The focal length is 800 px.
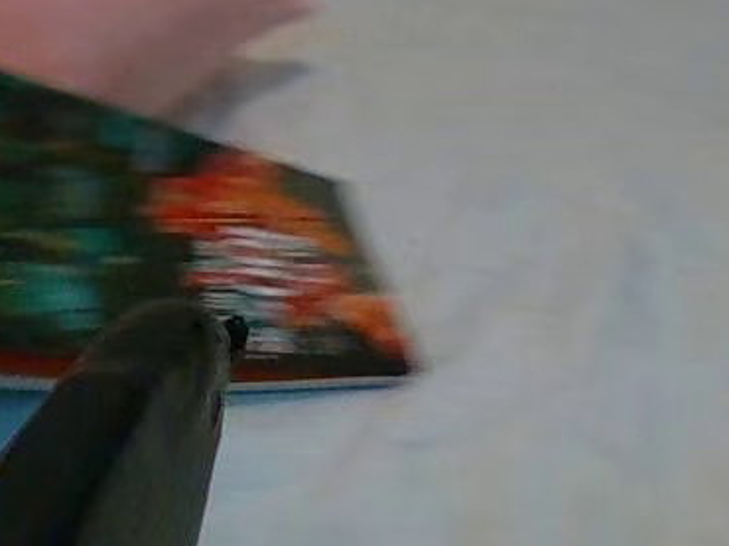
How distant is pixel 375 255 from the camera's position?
0.43m

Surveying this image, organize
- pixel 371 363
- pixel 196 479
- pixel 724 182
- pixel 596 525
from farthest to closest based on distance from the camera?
pixel 724 182 → pixel 371 363 → pixel 596 525 → pixel 196 479

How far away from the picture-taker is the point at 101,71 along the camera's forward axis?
1.353 ft

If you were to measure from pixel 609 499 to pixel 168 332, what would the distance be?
0.873 ft

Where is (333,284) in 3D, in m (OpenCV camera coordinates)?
(-0.014, 0.006, 0.392)

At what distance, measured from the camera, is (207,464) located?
99 mm

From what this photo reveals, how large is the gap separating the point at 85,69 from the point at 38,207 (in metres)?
0.10

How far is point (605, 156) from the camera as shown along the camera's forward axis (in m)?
0.54

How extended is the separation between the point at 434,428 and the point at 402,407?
0.056 feet

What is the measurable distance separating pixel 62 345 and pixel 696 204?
1.254ft

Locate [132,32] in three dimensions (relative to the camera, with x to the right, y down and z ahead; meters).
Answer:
(-0.121, -0.127, 0.434)

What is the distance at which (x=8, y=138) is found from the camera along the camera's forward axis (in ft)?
1.15

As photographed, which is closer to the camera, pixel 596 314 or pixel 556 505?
pixel 556 505

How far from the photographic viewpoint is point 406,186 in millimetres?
494

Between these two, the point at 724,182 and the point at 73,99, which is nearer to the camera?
the point at 73,99

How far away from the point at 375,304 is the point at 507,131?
23.0 centimetres

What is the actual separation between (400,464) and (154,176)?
17.5 cm

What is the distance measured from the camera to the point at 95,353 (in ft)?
0.28

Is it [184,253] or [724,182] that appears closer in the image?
[184,253]

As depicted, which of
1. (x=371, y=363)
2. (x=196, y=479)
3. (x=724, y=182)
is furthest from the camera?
(x=724, y=182)

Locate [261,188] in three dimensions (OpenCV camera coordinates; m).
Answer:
(-0.052, -0.043, 0.419)

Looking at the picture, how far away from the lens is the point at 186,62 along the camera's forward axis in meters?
0.49

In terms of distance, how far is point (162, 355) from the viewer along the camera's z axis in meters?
0.09
